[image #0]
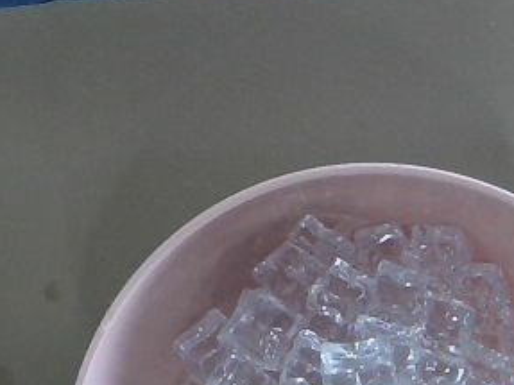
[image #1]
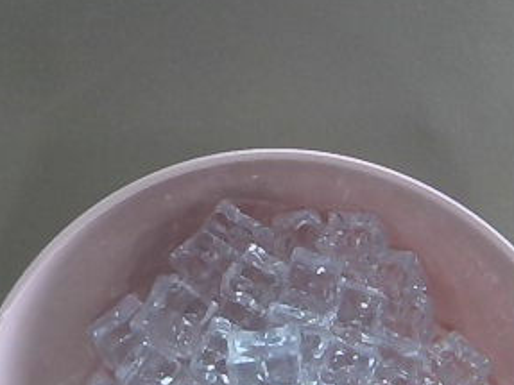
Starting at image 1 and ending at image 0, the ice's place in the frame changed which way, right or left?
right
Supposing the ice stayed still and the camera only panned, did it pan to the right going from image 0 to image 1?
yes
